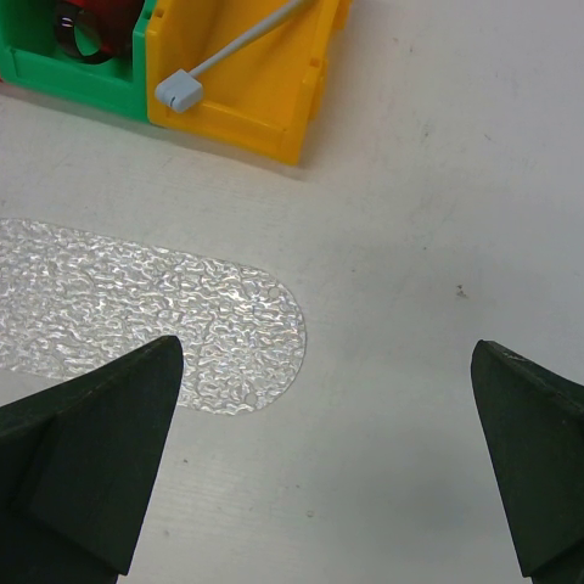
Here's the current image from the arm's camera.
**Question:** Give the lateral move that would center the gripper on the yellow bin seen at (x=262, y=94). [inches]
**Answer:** left: 2.3 inches

